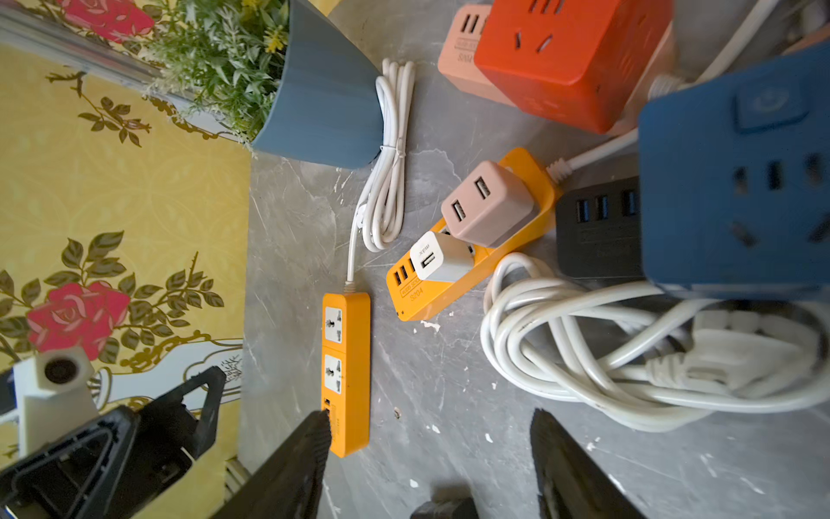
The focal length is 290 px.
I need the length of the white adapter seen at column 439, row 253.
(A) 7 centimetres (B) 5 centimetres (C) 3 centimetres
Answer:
B
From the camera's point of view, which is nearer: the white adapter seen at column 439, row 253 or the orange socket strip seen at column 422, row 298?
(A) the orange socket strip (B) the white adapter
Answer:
B
